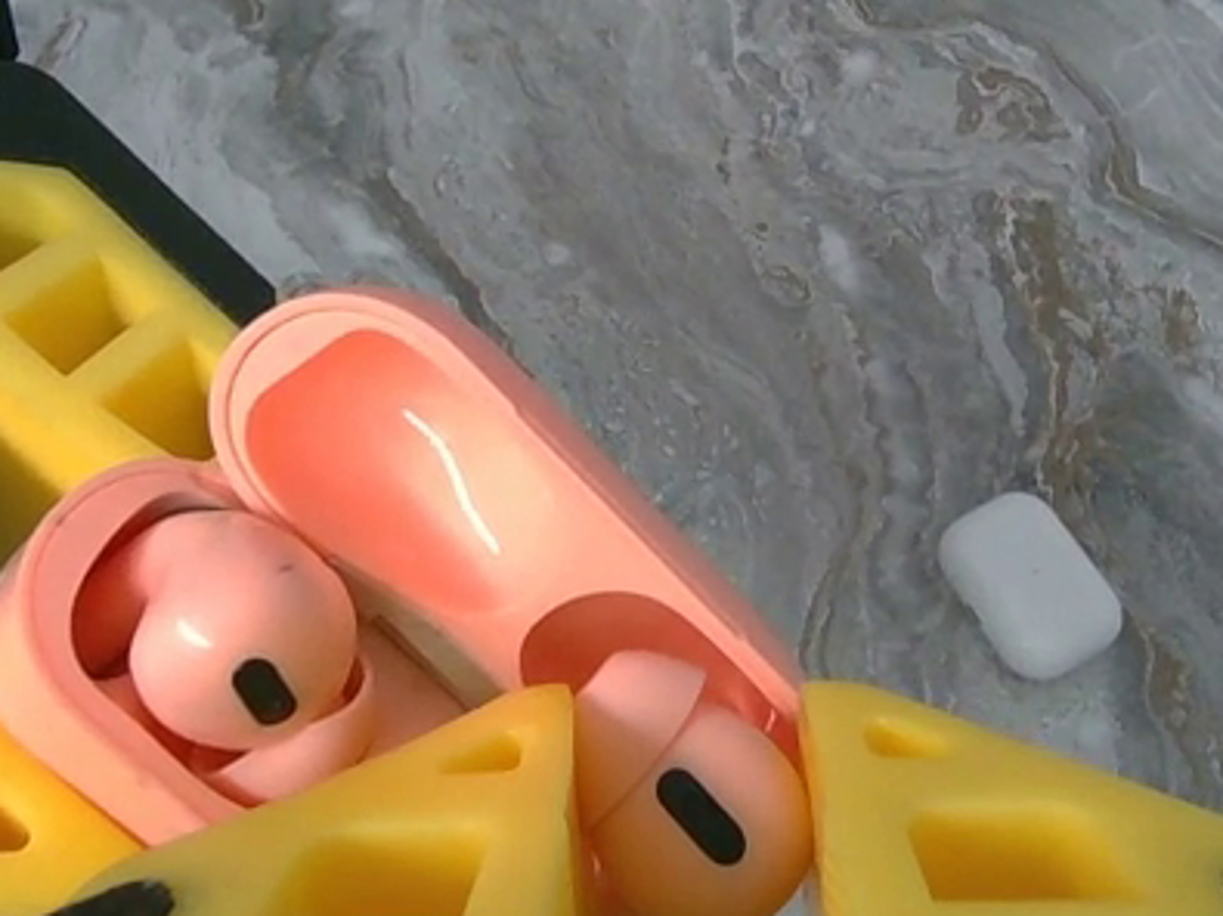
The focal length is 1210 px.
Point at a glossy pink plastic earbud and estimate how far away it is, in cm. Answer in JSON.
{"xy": [676, 799], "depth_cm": 8.1}
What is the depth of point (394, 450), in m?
0.09
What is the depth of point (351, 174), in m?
0.51
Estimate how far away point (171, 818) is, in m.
0.08
